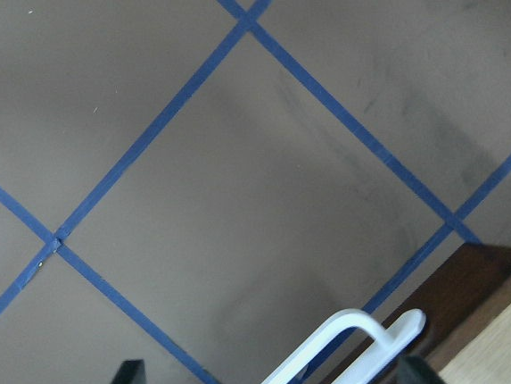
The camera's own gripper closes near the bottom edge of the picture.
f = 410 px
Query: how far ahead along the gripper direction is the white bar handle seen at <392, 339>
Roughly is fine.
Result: 6 centimetres
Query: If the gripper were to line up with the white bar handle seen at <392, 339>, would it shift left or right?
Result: right
